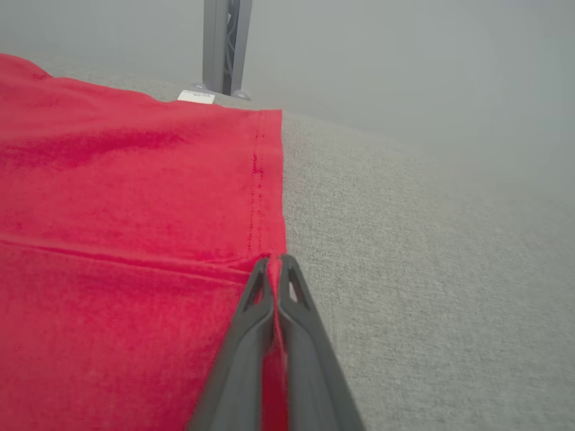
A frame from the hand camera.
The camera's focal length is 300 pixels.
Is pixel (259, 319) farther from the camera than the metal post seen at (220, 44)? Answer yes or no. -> no
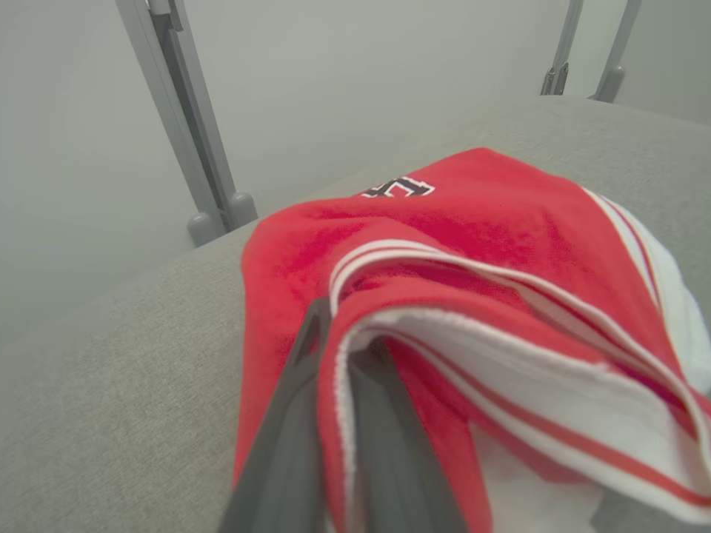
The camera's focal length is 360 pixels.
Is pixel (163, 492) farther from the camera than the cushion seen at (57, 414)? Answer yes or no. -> no
